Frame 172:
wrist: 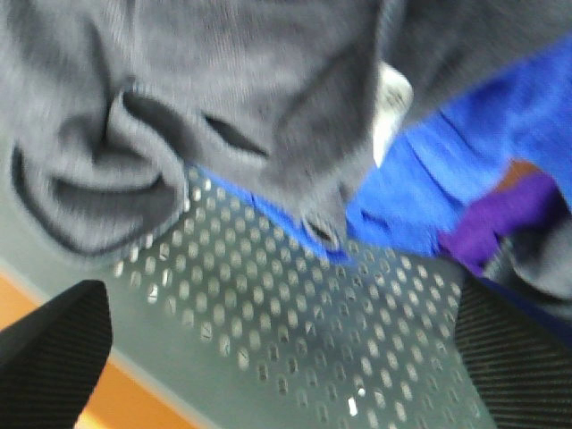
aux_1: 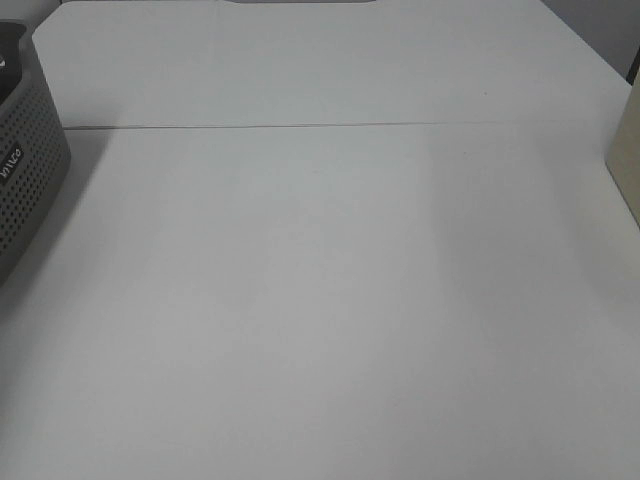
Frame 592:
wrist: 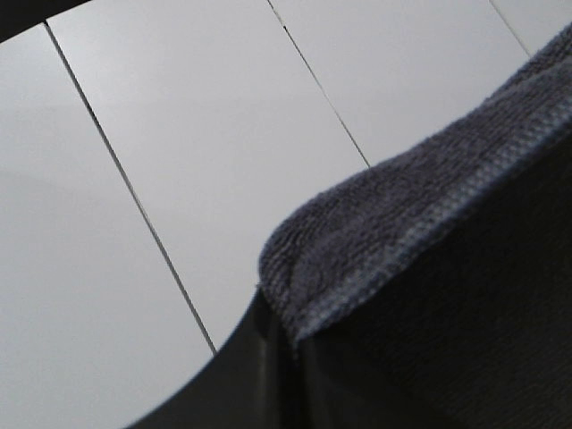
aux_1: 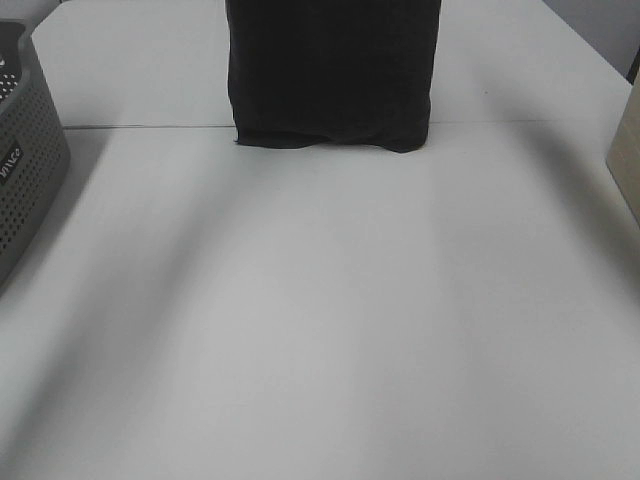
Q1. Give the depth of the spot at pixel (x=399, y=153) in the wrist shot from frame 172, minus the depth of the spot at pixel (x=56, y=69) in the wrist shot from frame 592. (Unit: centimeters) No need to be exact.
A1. -60 centimeters

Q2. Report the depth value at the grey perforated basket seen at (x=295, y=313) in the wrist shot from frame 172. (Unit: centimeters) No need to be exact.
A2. 22 centimeters

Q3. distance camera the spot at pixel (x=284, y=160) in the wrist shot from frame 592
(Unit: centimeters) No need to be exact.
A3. 77 centimeters

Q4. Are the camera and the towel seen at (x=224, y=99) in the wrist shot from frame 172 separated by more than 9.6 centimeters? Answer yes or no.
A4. Yes

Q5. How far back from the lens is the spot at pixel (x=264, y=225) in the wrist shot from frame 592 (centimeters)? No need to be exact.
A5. 74 centimeters

